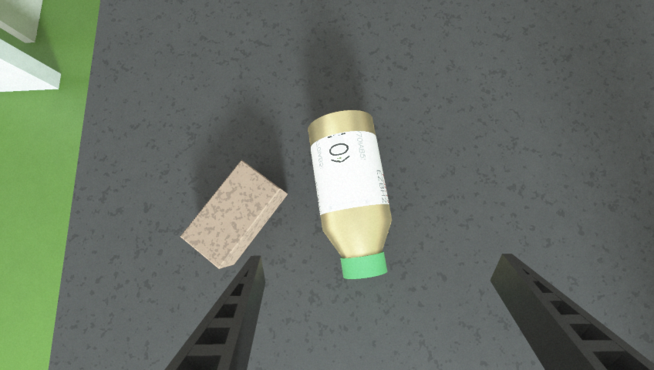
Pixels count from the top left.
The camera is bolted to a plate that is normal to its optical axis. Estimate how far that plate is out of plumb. 80 degrees
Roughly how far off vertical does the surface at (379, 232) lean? 45 degrees
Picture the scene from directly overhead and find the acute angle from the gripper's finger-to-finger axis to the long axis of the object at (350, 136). 82 degrees
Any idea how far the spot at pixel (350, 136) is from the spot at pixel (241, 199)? 88 mm
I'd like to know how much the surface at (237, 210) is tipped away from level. 0 degrees
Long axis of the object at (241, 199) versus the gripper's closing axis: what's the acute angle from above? 53 degrees
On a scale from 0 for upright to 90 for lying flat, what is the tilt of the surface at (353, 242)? 58 degrees
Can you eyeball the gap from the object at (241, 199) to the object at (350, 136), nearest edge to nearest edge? 25 mm
